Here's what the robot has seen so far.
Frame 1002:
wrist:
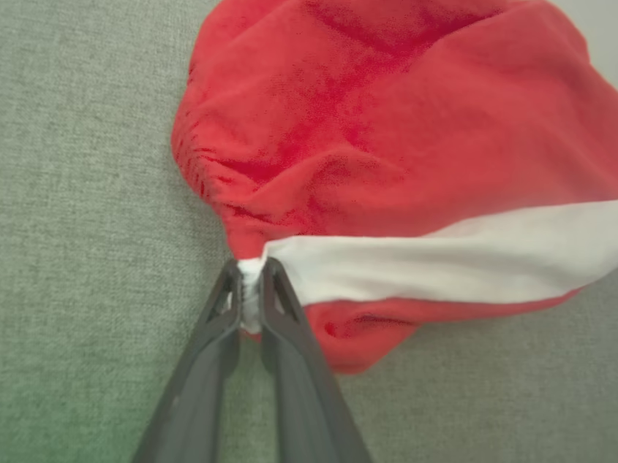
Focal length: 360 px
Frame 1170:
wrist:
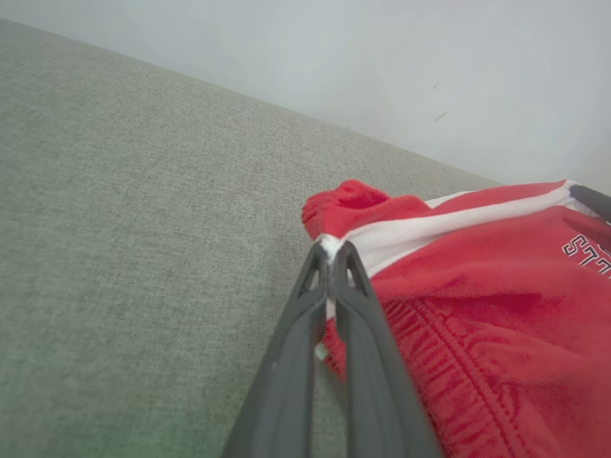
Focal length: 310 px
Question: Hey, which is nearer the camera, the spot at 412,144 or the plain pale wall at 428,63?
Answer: the plain pale wall at 428,63

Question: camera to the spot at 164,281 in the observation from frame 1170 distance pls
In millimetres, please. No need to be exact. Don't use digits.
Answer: one hundred twenty-one millimetres

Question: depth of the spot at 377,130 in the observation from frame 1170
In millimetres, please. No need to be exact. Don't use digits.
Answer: four hundred forty-nine millimetres

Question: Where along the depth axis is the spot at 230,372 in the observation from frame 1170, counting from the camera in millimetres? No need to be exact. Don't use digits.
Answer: one hundred six millimetres

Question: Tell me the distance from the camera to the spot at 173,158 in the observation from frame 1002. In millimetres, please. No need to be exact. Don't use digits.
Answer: one hundred twenty-four millimetres

